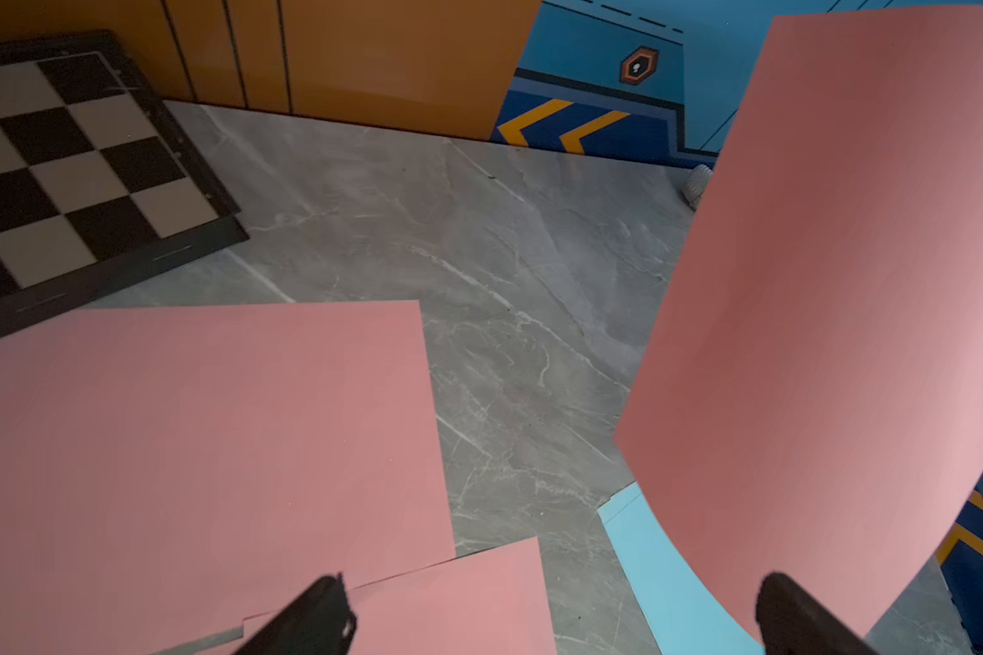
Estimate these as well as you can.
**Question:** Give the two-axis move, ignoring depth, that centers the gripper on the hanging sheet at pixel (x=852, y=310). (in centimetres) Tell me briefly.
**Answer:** Correction is 13.6 centimetres to the right and 1.6 centimetres up.

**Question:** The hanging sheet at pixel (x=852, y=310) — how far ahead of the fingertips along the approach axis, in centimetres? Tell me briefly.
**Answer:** That'd be 12.2 centimetres.

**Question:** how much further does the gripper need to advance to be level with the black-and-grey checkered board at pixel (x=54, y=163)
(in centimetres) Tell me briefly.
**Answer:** 23.7 centimetres more.

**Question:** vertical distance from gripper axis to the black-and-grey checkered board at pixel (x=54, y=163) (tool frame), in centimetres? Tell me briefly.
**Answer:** Roughly 6.6 centimetres up.

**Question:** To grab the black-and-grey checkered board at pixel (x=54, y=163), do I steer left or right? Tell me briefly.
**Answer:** Left, as far as I can tell.

